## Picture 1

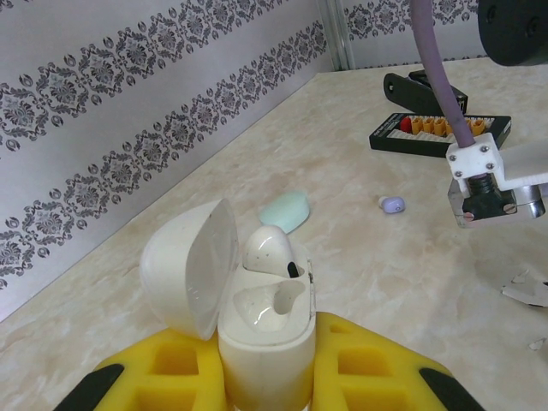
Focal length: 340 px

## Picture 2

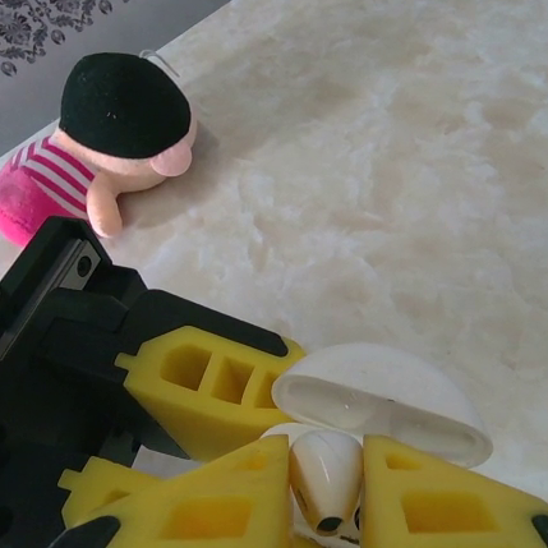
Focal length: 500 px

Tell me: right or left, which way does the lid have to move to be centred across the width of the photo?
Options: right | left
left
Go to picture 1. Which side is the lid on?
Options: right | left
left
